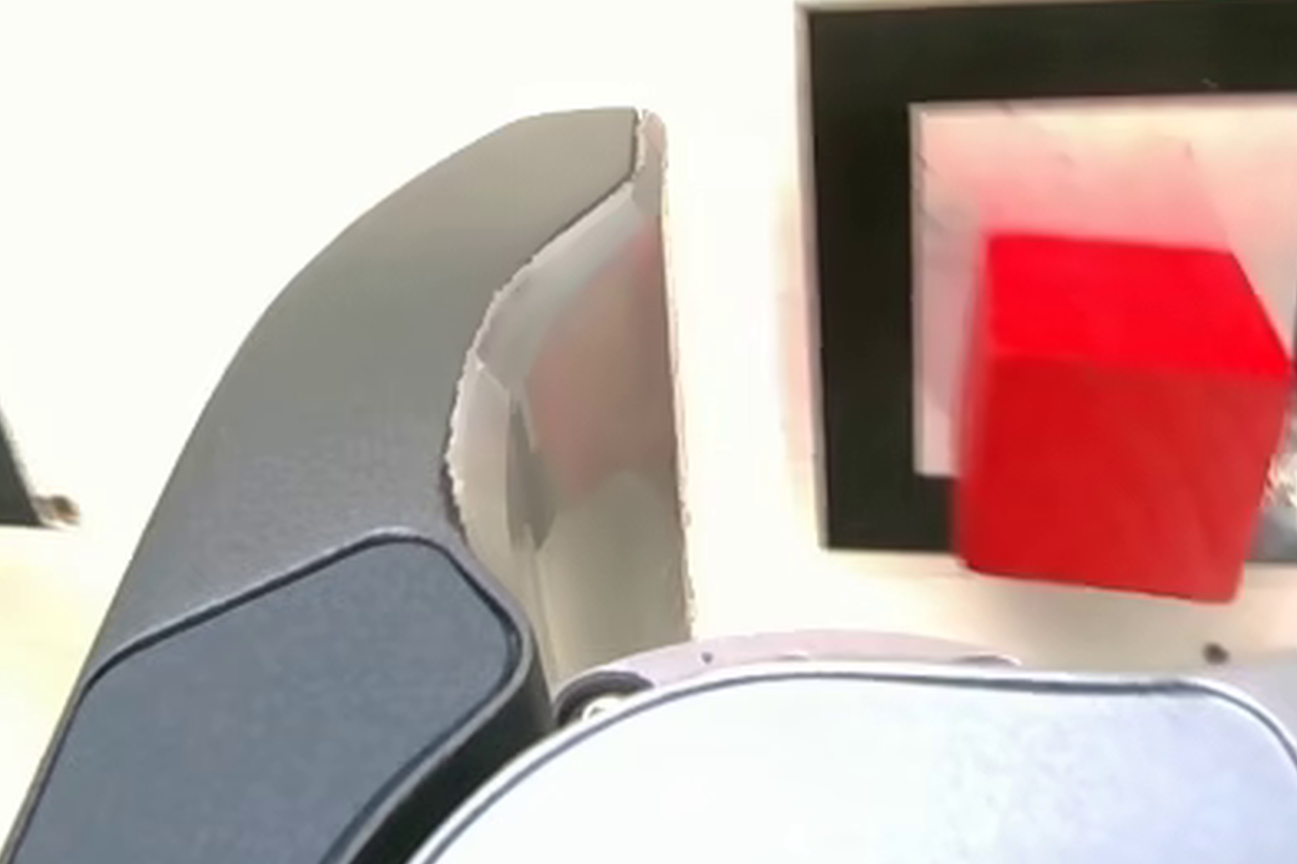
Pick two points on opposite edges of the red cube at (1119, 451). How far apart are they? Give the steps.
True size ≈ 5.5 cm
Edge pixels: (1104, 587), (1145, 238)
Apparent size = √((1145 - 1104)² + (587 - 238)²) = 351 px
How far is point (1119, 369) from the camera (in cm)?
17.6
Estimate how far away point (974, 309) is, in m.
0.214
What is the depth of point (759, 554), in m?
0.250
